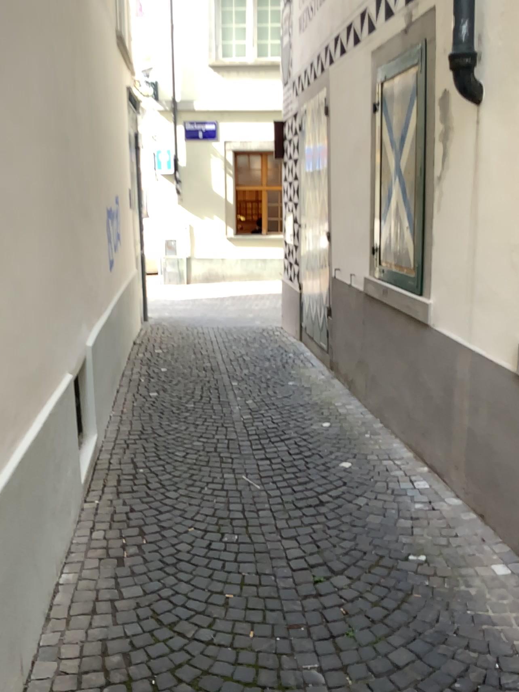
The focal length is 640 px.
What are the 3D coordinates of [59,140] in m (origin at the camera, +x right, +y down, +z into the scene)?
(-0.98, -1.01, 3.13)

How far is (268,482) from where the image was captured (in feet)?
13.1

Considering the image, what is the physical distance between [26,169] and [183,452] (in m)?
2.48

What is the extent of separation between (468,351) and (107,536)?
2.09 m

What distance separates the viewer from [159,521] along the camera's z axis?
3.42 m

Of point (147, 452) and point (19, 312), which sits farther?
point (147, 452)

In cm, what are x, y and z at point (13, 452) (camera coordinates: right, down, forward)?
(-79, 34, 208)

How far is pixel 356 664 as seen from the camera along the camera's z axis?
237 centimetres

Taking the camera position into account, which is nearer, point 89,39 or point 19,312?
point 19,312

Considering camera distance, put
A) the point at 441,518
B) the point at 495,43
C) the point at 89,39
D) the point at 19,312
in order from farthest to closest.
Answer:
the point at 89,39, the point at 441,518, the point at 495,43, the point at 19,312

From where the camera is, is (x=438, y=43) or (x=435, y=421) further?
(x=435, y=421)

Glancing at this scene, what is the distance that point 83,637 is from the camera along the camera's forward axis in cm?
245

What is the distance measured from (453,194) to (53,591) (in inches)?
111

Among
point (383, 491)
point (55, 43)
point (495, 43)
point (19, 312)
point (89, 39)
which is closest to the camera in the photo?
point (19, 312)

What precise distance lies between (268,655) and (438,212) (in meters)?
2.56

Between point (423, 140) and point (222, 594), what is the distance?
9.33 ft

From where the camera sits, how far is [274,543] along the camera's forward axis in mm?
3245

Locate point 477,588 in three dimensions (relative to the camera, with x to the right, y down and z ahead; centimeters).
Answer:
(94, 105, 278)

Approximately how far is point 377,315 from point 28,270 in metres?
3.01

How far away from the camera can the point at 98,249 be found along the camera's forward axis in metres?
4.74

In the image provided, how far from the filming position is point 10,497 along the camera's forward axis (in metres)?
2.05

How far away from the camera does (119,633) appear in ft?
8.15

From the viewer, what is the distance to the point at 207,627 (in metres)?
2.56
